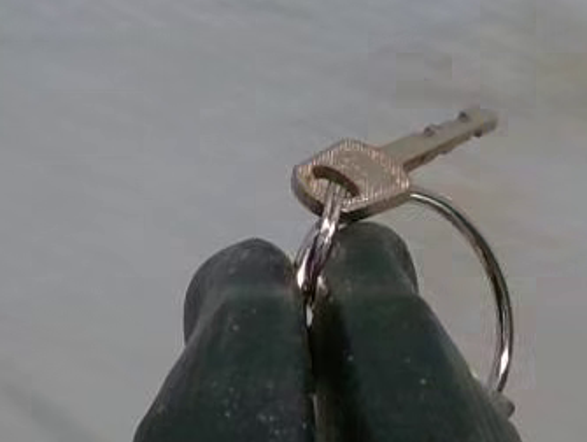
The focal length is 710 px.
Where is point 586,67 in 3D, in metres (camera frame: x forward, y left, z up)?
(0.131, -0.052, 0.028)

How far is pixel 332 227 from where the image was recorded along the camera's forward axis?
10.5 centimetres

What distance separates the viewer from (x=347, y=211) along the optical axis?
0.11 metres

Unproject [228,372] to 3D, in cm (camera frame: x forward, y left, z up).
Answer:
(6.5, 0.6, -1.4)

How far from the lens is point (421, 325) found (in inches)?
2.81

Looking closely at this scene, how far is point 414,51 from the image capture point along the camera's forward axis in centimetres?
13.2

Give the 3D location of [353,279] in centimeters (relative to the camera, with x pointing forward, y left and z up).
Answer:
(8.3, -0.7, -0.7)

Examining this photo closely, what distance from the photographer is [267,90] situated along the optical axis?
5.65 inches

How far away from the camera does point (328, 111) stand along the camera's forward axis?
139mm

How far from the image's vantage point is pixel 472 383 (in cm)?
6.7

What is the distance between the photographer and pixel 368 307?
74 mm

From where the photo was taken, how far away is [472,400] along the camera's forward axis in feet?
0.21
